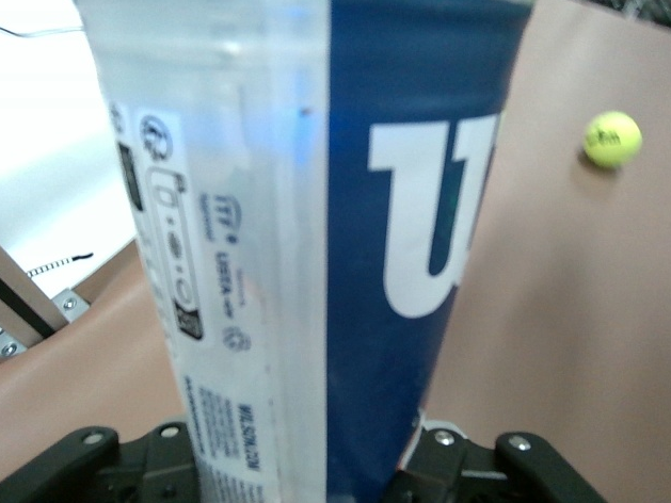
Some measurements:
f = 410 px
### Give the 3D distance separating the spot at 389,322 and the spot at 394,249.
1.4 centimeters

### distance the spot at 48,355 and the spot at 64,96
43.0 centimeters

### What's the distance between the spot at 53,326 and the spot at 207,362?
39.4 centimeters

